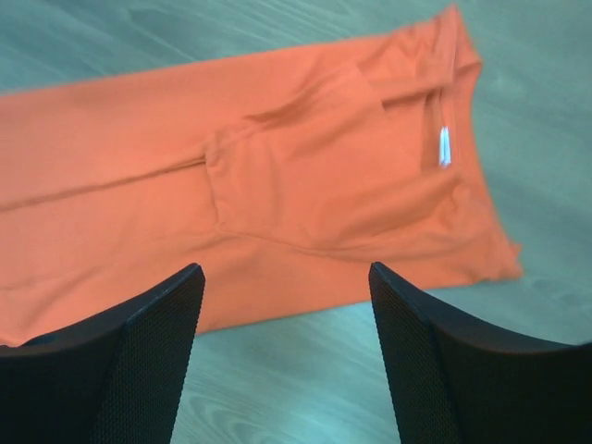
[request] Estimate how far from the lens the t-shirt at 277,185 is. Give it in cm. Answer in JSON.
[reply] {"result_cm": 31.8}
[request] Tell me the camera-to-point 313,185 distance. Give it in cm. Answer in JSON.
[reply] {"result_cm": 32.0}
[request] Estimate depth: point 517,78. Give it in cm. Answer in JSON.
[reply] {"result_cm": 34.0}
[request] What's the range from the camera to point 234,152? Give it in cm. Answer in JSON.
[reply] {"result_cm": 32.4}
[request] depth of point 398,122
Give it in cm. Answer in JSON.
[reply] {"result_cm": 33.2}
